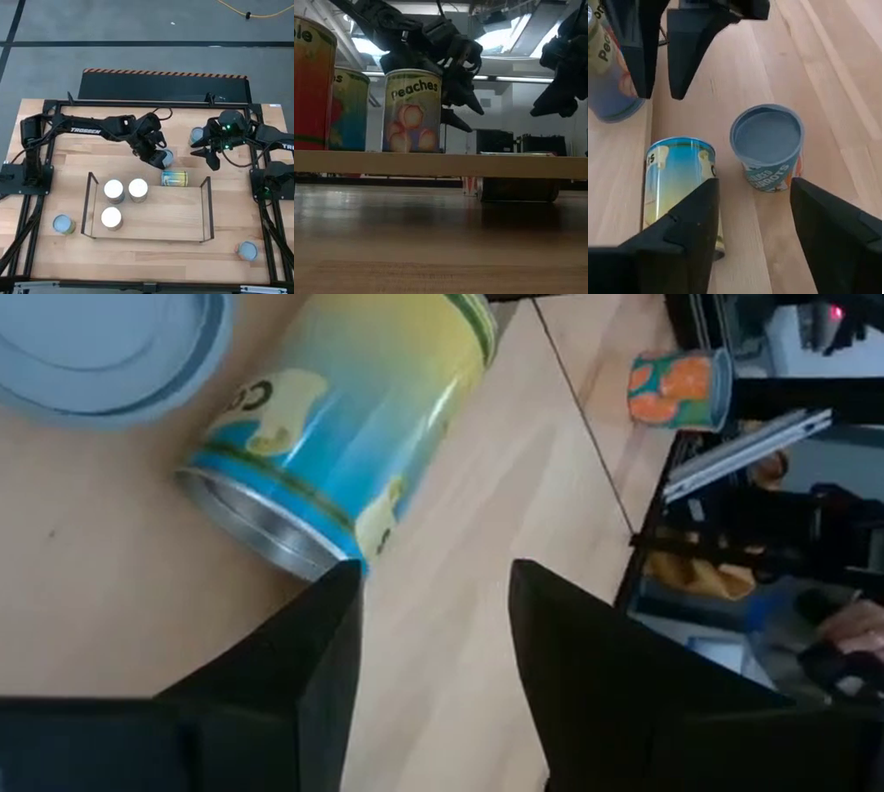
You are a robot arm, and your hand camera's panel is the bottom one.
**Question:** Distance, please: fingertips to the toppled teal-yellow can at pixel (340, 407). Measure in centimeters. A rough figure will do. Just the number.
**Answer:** 7

